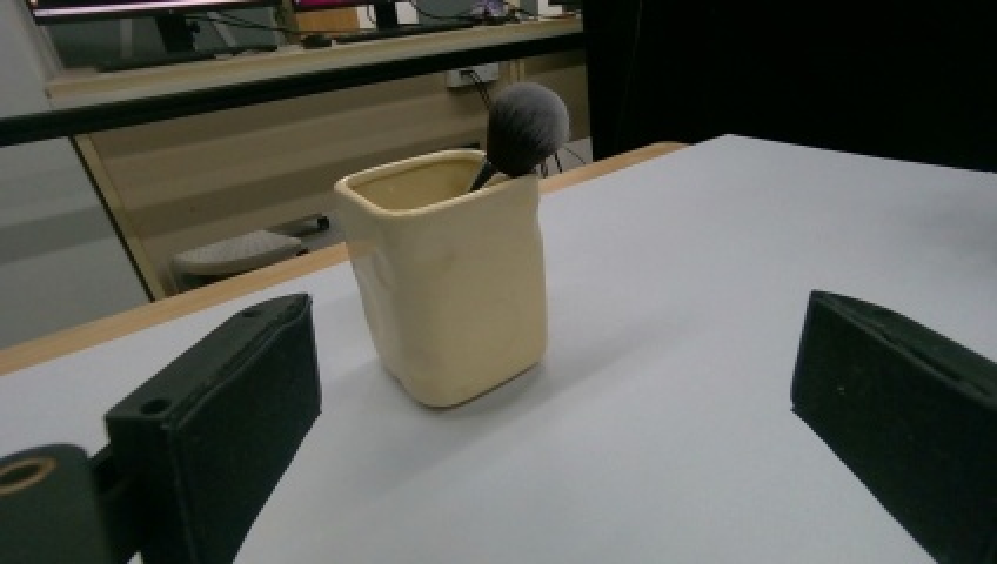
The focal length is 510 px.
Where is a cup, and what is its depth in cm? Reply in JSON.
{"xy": [447, 276], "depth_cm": 22.2}
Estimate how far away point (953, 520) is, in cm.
6.4
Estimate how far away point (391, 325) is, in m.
0.243
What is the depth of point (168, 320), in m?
0.377
